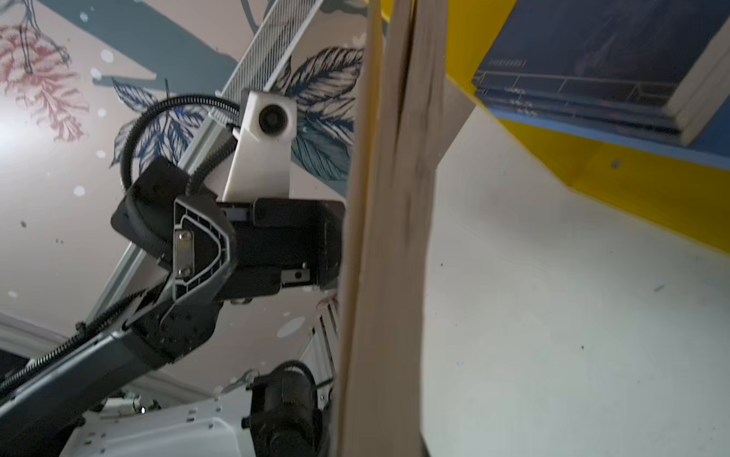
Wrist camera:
**Question:** From where the camera stands, is the spot at (x=729, y=44) or the spot at (x=137, y=65) closer?
**Answer:** the spot at (x=729, y=44)

**Question:** Calculate the distance from the spot at (x=615, y=5) to the spot at (x=631, y=207). [inches] No need to be exact.
**Answer:** 7 inches

**Question:** If you measured straight from the spot at (x=506, y=393) to the spot at (x=729, y=44) with a ruler, what would you get? [inches] No need to be exact.
**Answer:** 12 inches

**Question:** Measure the straight-line distance from the spot at (x=122, y=4) to the spot at (x=137, y=65). [inches] No need to be exact.
**Answer:** 3 inches

